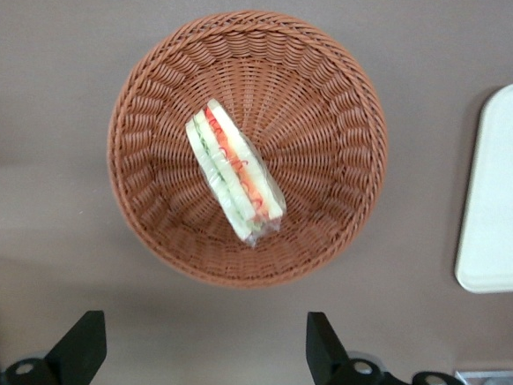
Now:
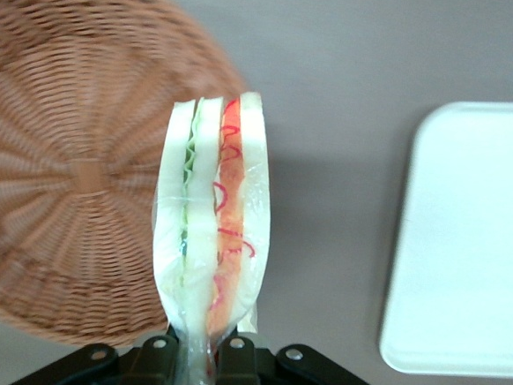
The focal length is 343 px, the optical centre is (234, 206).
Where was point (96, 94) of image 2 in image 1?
[249, 99]
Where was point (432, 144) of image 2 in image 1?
[495, 114]
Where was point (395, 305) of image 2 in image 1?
[467, 241]
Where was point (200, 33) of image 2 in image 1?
[345, 52]
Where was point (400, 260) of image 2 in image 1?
[471, 204]
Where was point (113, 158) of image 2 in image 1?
[263, 145]
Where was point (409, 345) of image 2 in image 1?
[478, 271]
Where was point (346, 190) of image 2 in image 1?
[430, 155]
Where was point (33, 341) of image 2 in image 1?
[186, 295]
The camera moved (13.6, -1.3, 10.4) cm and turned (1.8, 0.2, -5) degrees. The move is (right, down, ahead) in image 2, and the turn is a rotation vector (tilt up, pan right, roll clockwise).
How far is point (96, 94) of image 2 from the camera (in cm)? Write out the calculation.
Match in image 1: (249, 99)
Lens distortion: small
With the camera's turn undone = (249, 99) rotated by (-1.8, -0.2, 5) degrees = (256, 112)
Disparity in x = 256 - 96 = 160 px
Pixels from centre = 256 - 234 = 22 px
Depth = (focal length * move right - pixels from centre * move ahead) / disparity = (343 * 13.6 - 22 * 10.4) / 160 = (4664.8 - 228.8) / 160 = 4436 / 160 = 27.7 cm
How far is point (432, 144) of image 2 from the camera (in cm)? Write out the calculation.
Match in image 1: (495, 114)
Lens distortion: small
With the camera's turn undone = (495, 114) rotated by (-1.8, -0.2, 5) degrees = (498, 148)
Disparity in x = 498 - 432 = 66 px
Pixels from centre = 498 - 234 = 264 px
Depth = (focal length * move right - pixels from centre * move ahead) / disparity = (343 * 13.6 - 264 * 10.4) / 66 = (4664.8 - 2745.6) / 66 = 1919.2 / 66 = 29.1 cm
